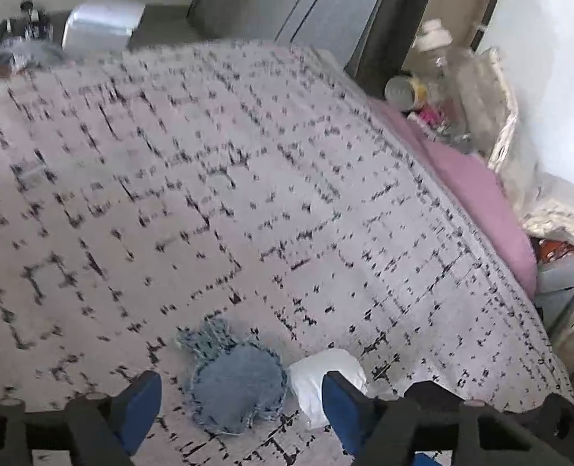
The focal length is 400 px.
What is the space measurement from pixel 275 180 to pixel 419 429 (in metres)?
0.260

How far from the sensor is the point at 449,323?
13.07 inches

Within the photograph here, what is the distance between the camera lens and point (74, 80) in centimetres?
28.1

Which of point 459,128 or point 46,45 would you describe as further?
point 46,45

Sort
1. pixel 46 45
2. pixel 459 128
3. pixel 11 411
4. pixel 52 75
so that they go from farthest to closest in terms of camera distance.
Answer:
pixel 46 45, pixel 459 128, pixel 52 75, pixel 11 411

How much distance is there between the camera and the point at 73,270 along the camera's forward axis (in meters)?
0.206

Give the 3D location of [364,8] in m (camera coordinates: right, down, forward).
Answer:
(0.221, -0.613, 0.931)

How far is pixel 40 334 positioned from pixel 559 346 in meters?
0.878

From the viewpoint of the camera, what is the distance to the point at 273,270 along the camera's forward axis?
275 millimetres

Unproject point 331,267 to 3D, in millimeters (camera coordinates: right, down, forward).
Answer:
(34, 26, 300)

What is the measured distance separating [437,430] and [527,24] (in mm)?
946

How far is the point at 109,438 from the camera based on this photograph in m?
0.068

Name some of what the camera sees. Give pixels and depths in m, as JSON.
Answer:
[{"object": "pink sheet", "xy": [485, 201], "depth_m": 0.504}, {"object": "pale blanket", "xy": [194, 185], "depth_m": 0.284}]

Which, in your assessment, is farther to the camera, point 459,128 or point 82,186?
point 459,128

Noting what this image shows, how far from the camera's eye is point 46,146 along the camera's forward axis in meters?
0.239

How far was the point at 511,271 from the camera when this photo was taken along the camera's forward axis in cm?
46.4

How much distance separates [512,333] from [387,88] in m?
0.443

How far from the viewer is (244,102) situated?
36.1 cm
